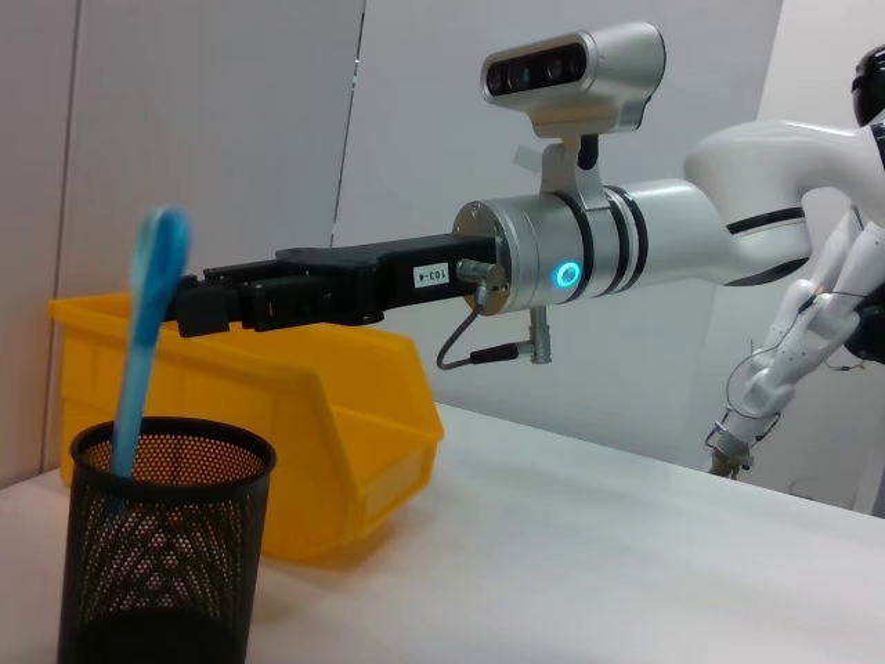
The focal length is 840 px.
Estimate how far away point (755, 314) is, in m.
2.376
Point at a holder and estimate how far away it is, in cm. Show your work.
Location: (166, 540)
Edges: (69, 537), (260, 550)
Apparent size = √((260 - 69)² + (550 - 537)²) = 191 px
Physical size ≈ 7.5 cm
Distance from the camera = focal length × physical size / apparent size = 840 × 7.5 / 191 = 33.0 cm
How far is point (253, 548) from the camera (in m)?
0.356
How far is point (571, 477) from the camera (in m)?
0.718
